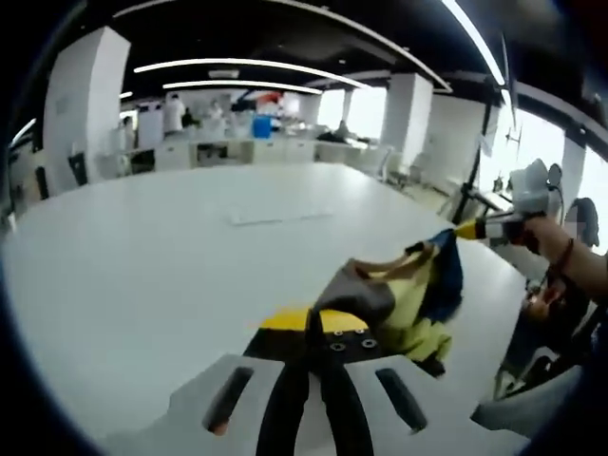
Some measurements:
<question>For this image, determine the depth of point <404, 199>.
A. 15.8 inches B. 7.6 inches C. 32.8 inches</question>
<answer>C.</answer>
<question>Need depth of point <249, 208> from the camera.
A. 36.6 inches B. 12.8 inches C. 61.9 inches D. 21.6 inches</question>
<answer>D.</answer>
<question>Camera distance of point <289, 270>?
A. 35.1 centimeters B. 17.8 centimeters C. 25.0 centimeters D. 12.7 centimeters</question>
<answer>A.</answer>
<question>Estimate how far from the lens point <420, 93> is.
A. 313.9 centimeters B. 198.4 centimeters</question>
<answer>A.</answer>
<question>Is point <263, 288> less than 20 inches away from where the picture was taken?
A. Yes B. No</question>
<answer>A.</answer>
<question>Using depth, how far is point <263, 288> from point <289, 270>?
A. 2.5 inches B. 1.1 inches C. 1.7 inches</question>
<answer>A.</answer>
